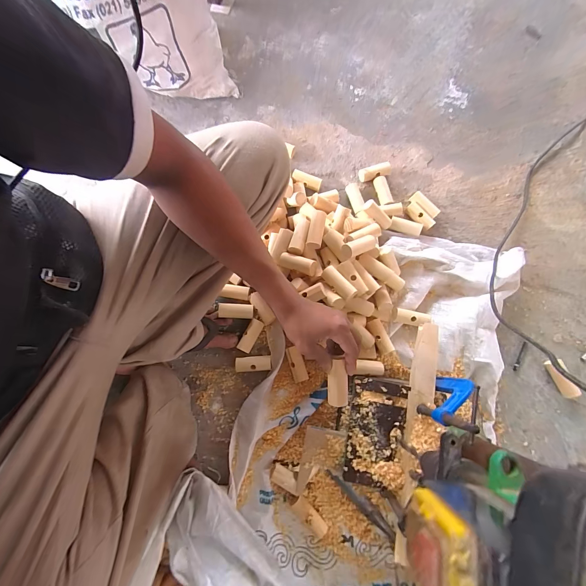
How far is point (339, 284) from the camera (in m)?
0.531
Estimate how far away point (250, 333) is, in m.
0.607
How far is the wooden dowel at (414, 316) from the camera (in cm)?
61.8
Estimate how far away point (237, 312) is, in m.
0.600
